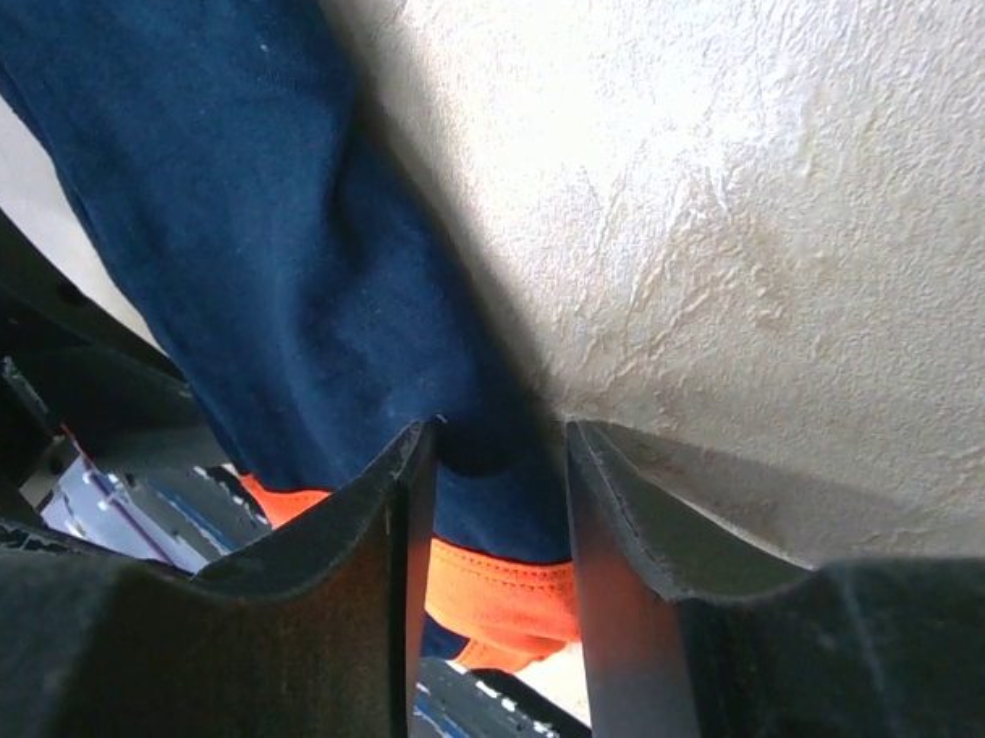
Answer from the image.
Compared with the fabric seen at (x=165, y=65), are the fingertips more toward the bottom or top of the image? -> Bottom
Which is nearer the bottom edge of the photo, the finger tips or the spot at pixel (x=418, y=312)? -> The finger tips
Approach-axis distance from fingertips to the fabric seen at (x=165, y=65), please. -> Approximately 5cm
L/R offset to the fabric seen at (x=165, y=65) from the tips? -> Left 6cm
